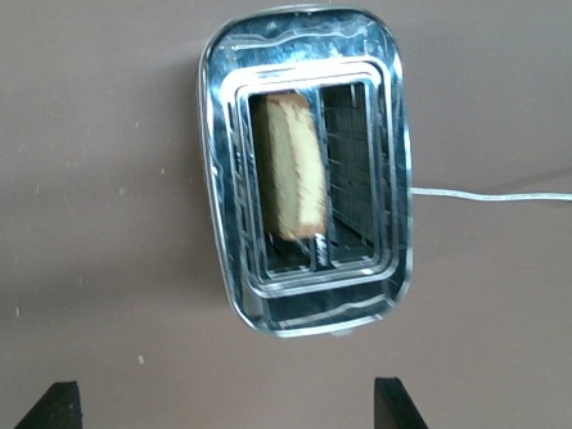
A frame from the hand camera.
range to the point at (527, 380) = 0.671 m
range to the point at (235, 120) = 0.354 m
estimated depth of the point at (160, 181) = 0.527 m
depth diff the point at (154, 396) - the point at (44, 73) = 0.093 m
